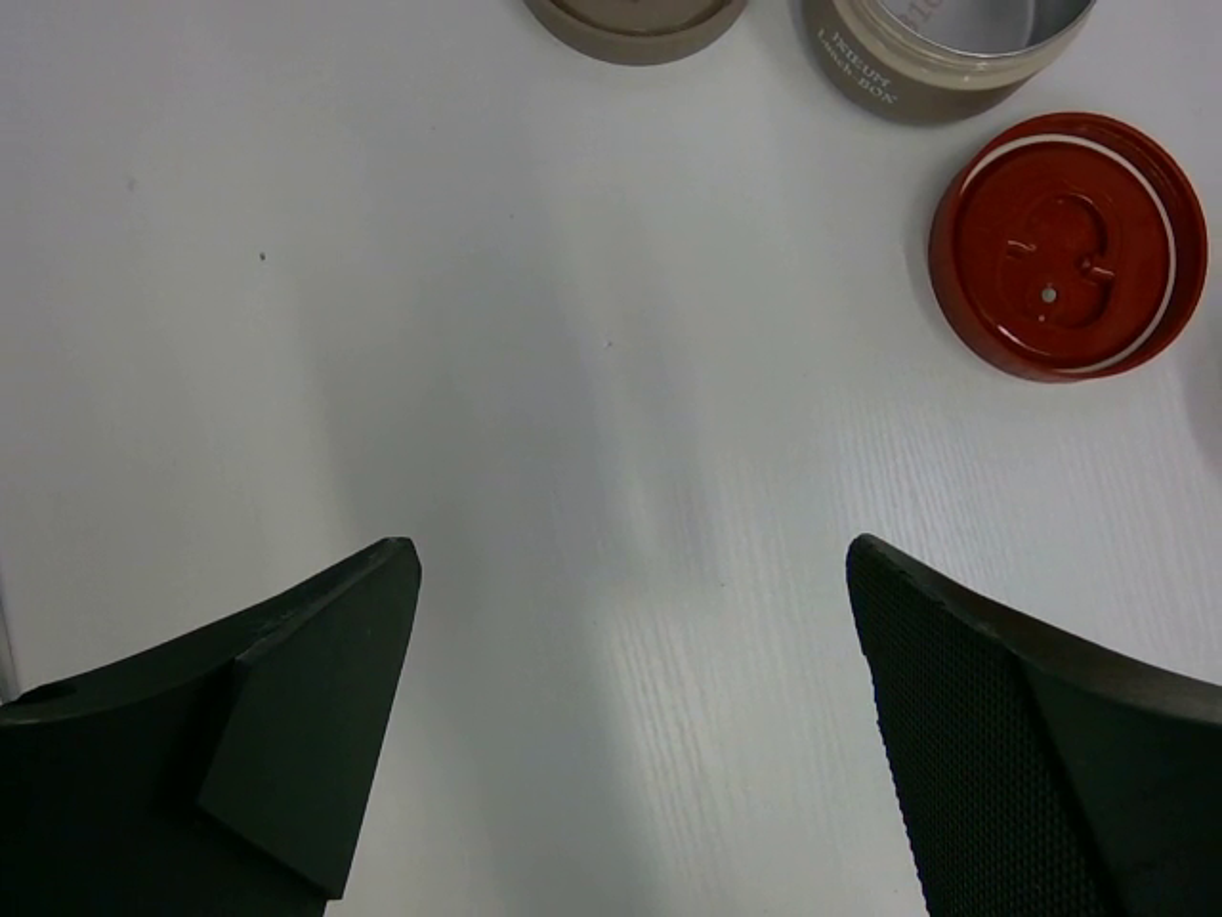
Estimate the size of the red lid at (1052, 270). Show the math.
True size ≈ 12.3 cm
Edges: (973, 349), (1168, 155)
Size in pixels = √((1168 - 973)² + (349 - 155)²) = 275 px
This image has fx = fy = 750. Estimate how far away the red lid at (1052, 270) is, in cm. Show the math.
Depth = focal length × true size / size in pixels = 750 × 12.3 / 275 = 33.5 cm
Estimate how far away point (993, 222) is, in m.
0.33
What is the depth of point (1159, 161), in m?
0.33
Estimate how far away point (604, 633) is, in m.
0.32
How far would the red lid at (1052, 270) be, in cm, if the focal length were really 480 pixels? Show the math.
Depth = focal length × true size / size in pixels = 480 × 12.3 / 275 = 21.5 cm
